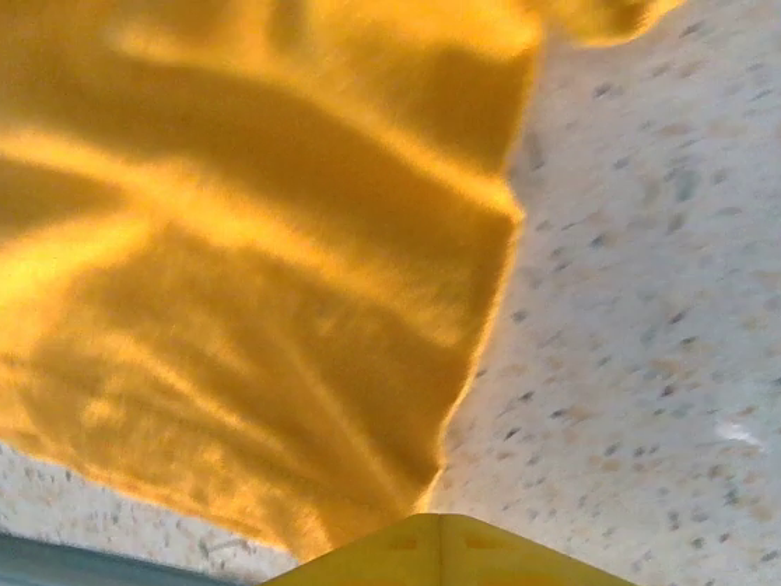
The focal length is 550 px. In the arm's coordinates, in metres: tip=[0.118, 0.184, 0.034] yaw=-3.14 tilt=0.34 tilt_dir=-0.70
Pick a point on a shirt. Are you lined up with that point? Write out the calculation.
Shirt: at (237, 252)
Where the gripper would land: (474, 471)
Error right in the picture ≈ -0.051 m
Error up in the picture ≈ 0.047 m
Picture right, in the arm's axes = (cos(yaw), sin(yaw)) = (cos(-3.14), sin(-3.14)) = (-1.000, -0.002)
Picture up, in the arm's axes = (-sin(yaw), cos(yaw)) = (0.002, -1.000)
Move = error right × picture right + error up × picture up = -0.051 × (-1.000, -0.002) + 0.047 × (0.002, -1.000) = (0.051, -0.047) m
Target = tip + move = (0.118, 0.184) + (0.051, -0.047) = (0.169, 0.137) m
Length of the move = √(0.051² + (-0.047)²) = 0.069 m
Lined up (within 0.02 m)? 0.069 ≥ 0.02, so no
